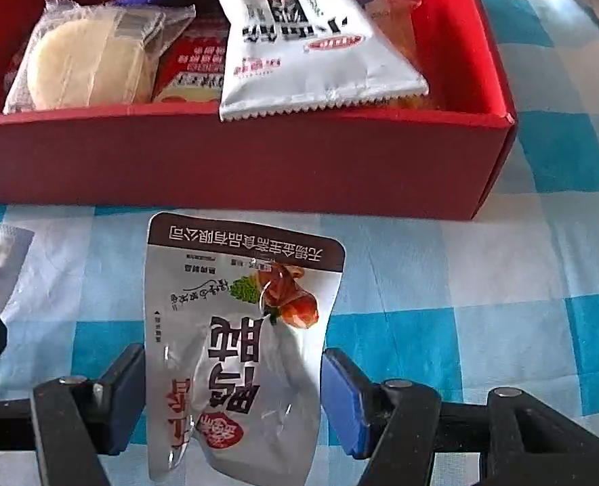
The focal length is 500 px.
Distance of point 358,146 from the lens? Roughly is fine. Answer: Estimated at 19 centimetres.
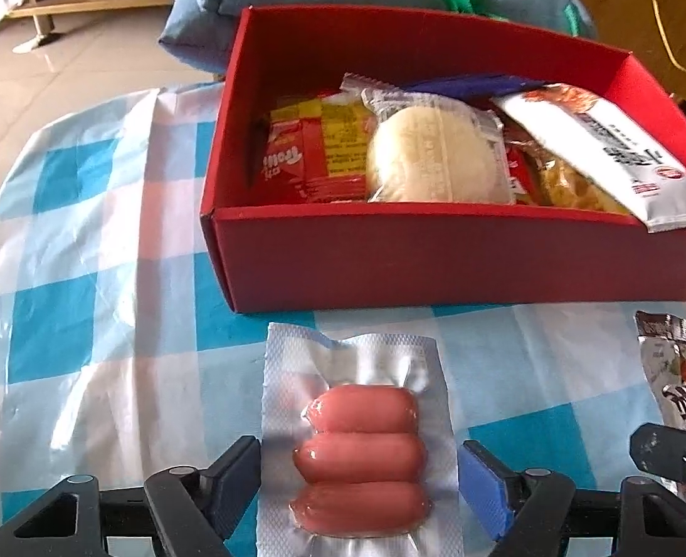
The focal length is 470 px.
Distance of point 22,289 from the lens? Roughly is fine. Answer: Estimated at 22 centimetres.
